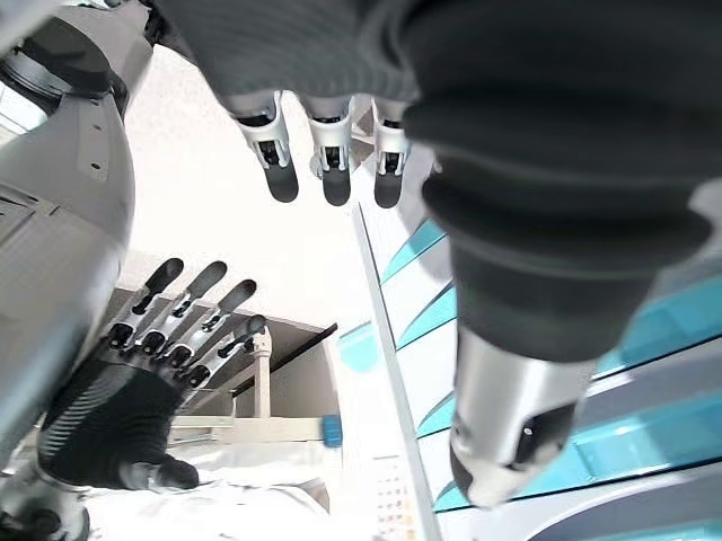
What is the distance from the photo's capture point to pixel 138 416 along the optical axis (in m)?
0.184

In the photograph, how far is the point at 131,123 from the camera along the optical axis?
719 mm

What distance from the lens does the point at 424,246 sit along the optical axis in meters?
0.500

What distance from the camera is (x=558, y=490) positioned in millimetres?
303

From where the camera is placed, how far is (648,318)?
0.282 meters

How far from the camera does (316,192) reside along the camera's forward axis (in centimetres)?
94.0

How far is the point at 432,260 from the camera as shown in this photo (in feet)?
1.584

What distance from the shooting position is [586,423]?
0.975 ft

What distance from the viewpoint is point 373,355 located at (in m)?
0.614
